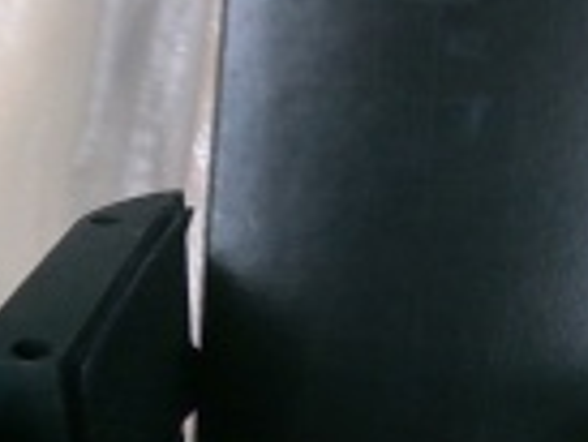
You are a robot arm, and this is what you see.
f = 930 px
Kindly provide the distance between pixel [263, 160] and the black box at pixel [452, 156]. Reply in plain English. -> Measured point to point, pixel [263, 160] and the black box at pixel [452, 156] are 0.020 m apart.
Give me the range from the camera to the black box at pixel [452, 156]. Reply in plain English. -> The black box at pixel [452, 156] is at a depth of 0.094 m.
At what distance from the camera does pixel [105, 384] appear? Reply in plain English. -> The camera is separated from pixel [105, 384] by 0.080 m.
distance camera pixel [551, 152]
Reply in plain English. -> From the viewpoint of this photo, pixel [551, 152] is 0.092 m away.
